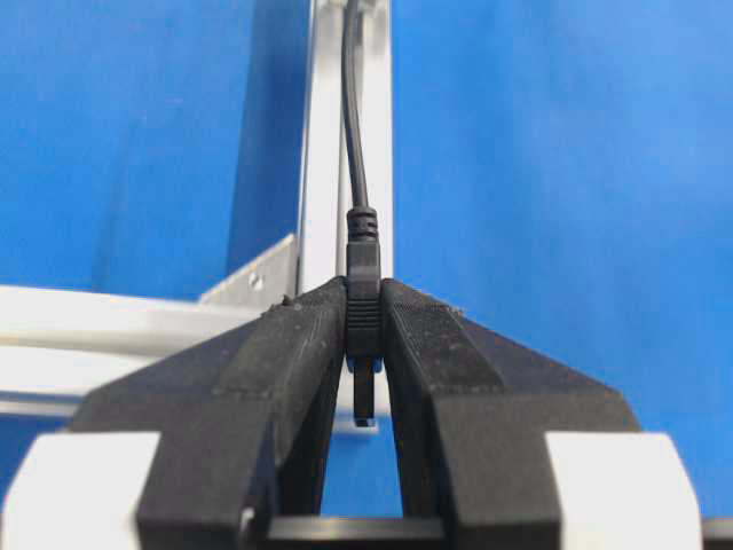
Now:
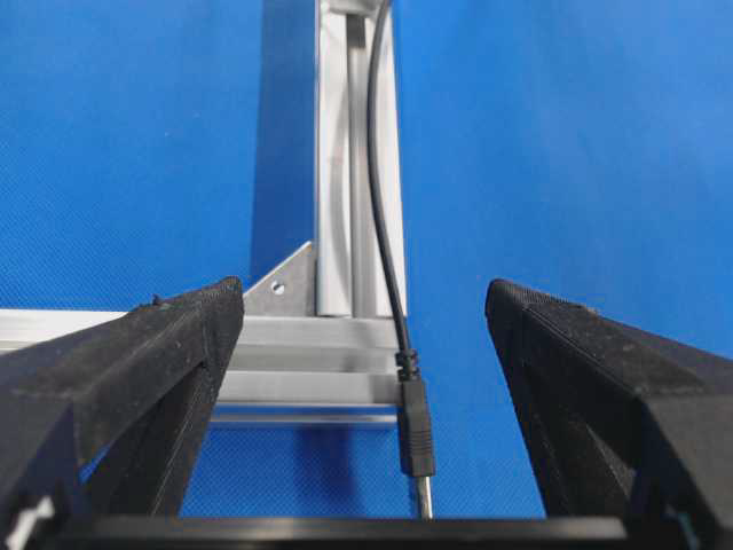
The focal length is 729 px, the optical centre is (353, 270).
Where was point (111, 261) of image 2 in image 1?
[79, 251]
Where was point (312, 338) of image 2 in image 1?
hidden
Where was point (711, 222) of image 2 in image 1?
[703, 246]
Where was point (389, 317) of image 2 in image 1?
hidden
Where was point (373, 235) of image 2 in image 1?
hidden
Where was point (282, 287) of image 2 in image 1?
[261, 281]
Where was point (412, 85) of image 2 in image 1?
[403, 93]
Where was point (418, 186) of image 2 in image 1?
[406, 193]
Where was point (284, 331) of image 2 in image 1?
hidden
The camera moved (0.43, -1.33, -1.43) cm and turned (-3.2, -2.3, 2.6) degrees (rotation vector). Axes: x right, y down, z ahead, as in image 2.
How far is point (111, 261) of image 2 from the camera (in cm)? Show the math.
Match in image 1: (79, 251)
Lens distortion: small
Without the rotation = (79, 251) rotated by (3.2, 2.3, -2.6) degrees = (110, 222)
Parallax in y = 222 - 261 = -39 px
Pixels from centre = 222 - 270 = -48 px
Depth = (focal length * move down - pixels from centre * move ahead) / parallax = (729 * (-1.33) - (-48) * (-1.43)) / (-39) = (-969.57 - 68.64) / (-39) = -1038.21 / (-39) = 26.6 cm
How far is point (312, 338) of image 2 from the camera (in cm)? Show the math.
Match in image 1: hidden, so can't triangulate
Depth ~ 23.4 cm
